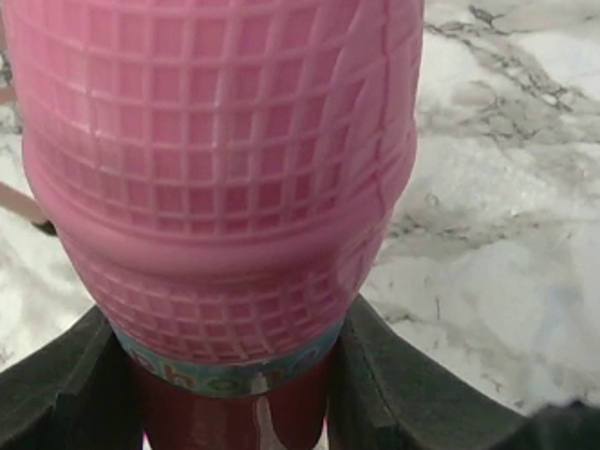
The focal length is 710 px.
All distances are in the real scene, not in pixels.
the spot at pixel (178, 203) distance from the spot at pixel (304, 398): 4.8 centimetres
the spot at pixel (487, 367) distance from the spot at pixel (561, 100): 12.8 centimetres
the spot at pixel (158, 346) distance from the spot at pixel (539, 145): 27.5 centimetres
depth to the spot at pixel (487, 367): 33.7 centimetres
the spot at pixel (539, 145) z distance from camera: 32.9 centimetres
depth of the spot at pixel (178, 203): 6.9 centimetres
